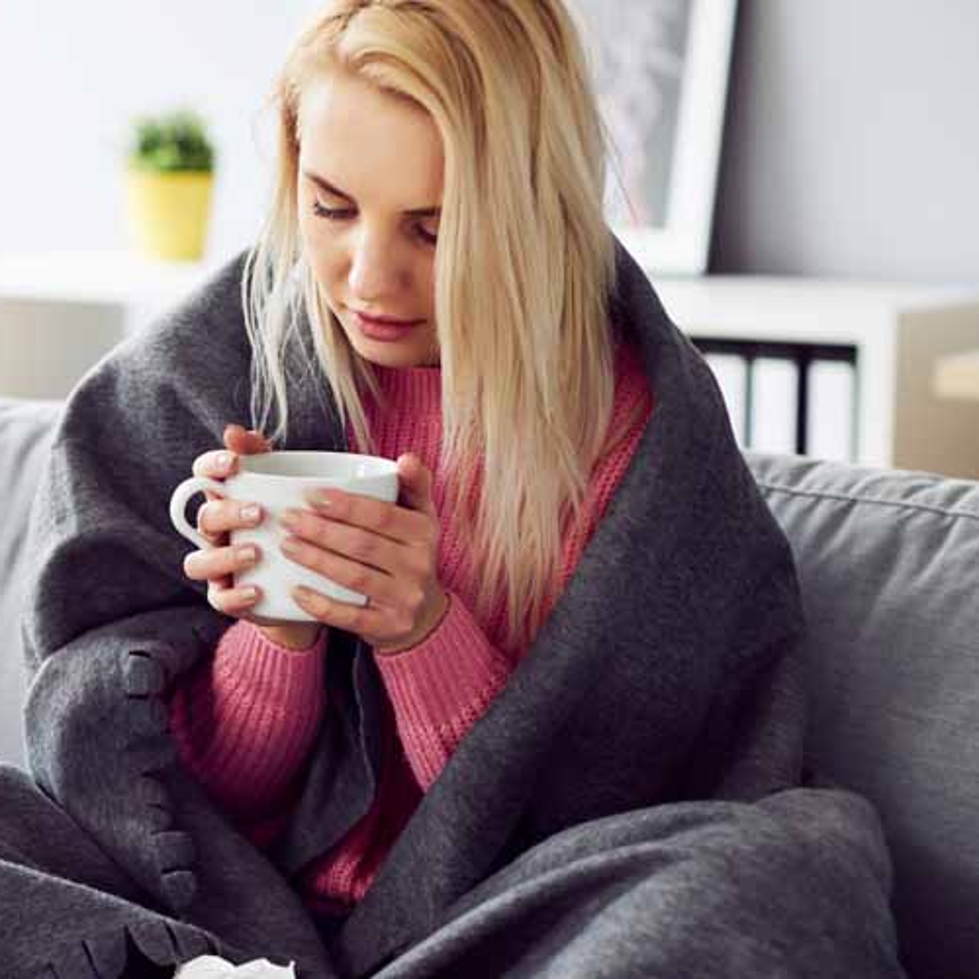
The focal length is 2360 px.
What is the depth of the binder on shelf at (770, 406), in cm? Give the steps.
Edges: (773, 359), (772, 453)
Actual size ≈ 10.7 cm
Size in pixels = √((773 − 772)² + (453 − 359)²) = 94 px
Distance from the camera = focal length × actual size / size in pixels = 2360 × 10.7 / 94 = 268.6 cm
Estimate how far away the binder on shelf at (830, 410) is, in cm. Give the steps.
Edges: (835, 362), (829, 459)
Actual size ≈ 10.8 cm
Size in pixels = √((835 − 829)² + (459 − 362)²) = 97 px
Distance from the camera = focal length × actual size / size in pixels = 2360 × 10.8 / 97 = 262.8 cm
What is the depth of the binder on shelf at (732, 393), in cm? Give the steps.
Edges: (708, 352), (746, 448)
Actual size ≈ 11.8 cm
Size in pixels = √((746 − 708)² + (448 − 352)²) = 103 px
Distance from the camera = focal length × actual size / size in pixels = 2360 × 11.8 / 103 = 270.4 cm
